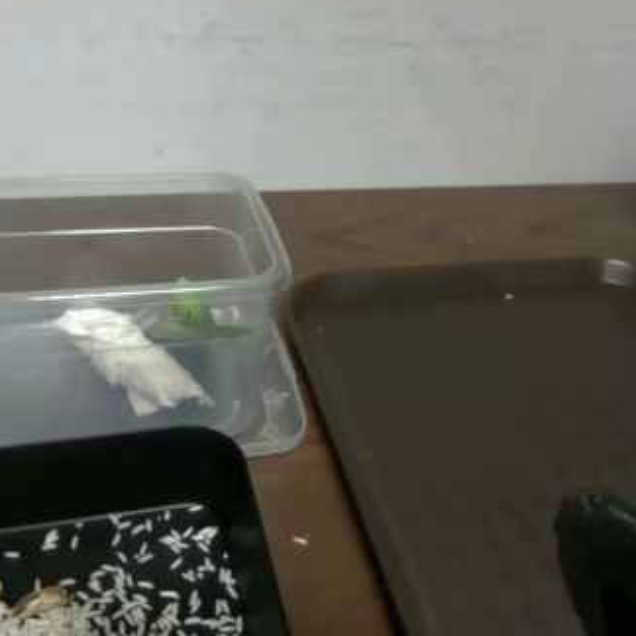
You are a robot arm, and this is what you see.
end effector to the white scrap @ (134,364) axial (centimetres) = 18.0
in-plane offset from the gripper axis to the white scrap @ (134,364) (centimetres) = 6.1 to the left; 8.4 down
